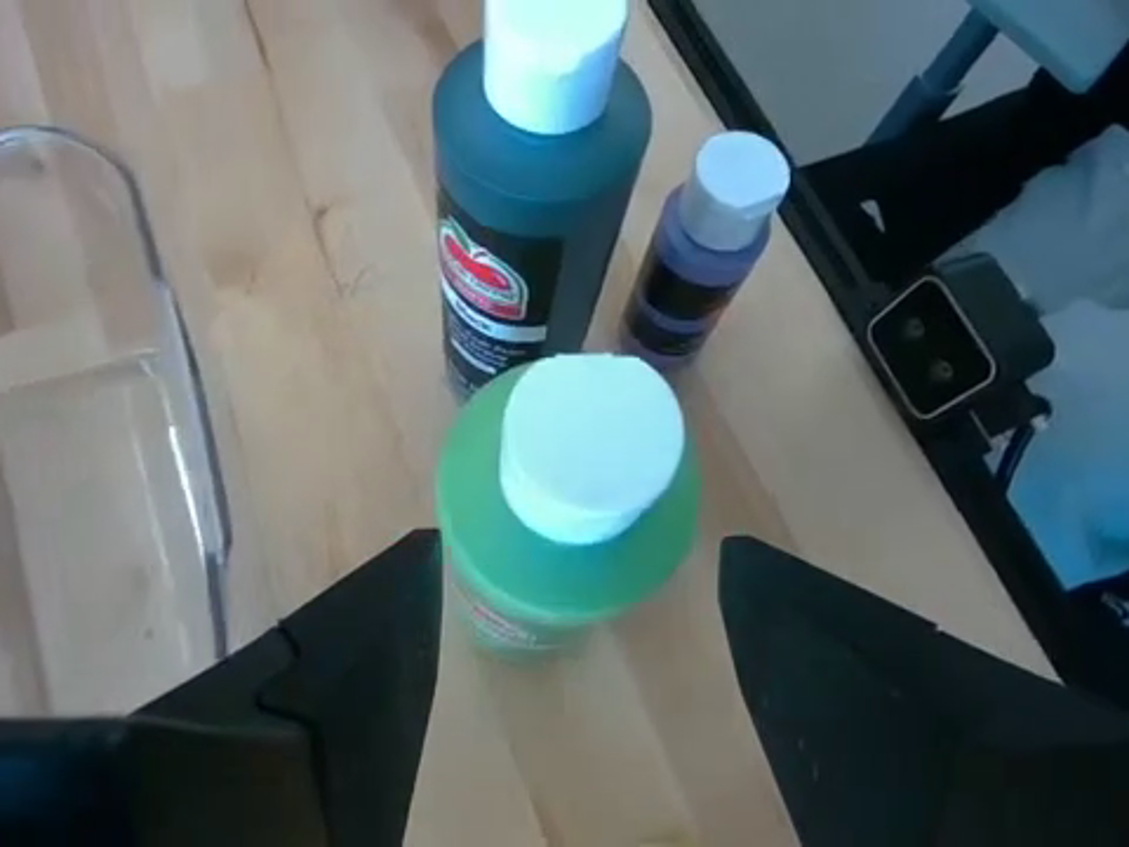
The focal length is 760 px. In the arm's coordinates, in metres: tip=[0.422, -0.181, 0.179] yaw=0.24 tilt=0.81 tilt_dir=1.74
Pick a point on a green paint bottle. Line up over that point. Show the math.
Green paint bottle: pixel (568, 554)
Where the gripper would land: (565, 603)
Error right in the image ≈ 0.000 m
Error up in the image ≈ 0.006 m
Image right, in the arm's axes = (cos(yaw), sin(yaw)) = (cos(0.24), sin(0.24)) = (0.971, 0.238)
Image up, in the arm's axes = (-sin(yaw), cos(yaw)) = (-0.238, 0.971)
Move = error right * image right + error up * image up = 0.000 * (0.971, 0.238) + 0.006 * (-0.238, 0.971) = (-0.001, 0.006) m
Goal = tip + move = (0.422, -0.181) + (-0.001, 0.006) = (0.421, -0.175) m
Distance to move = sqrt((-0.001)^2 + 0.006^2) = 0.006 m
Lined up to begin with (within 0.02 m)? 0.006 < 0.02, so yes
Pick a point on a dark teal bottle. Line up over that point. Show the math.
Dark teal bottle: pixel (532, 215)
Where the gripper would land: (565, 603)
Error right in the image ≈ -0.004 m
Error up in the image ≈ 0.084 m
Image right, in the arm's axes = (cos(yaw), sin(yaw)) = (cos(0.24), sin(0.24)) = (0.971, 0.238)
Image up, in the arm's axes = (-sin(yaw), cos(yaw)) = (-0.238, 0.971)
Move = error right * image right + error up * image up = -0.004 * (0.971, 0.238) + 0.084 * (-0.238, 0.971) = (-0.024, 0.081) m
Goal = tip + move = (0.422, -0.181) + (-0.024, 0.081) = (0.398, -0.100) m
Distance to move = sqrt((-0.024)^2 + 0.081^2) = 0.084 m
Lined up to begin with (within 0.02 m)? 0.084 >= 0.02, so no
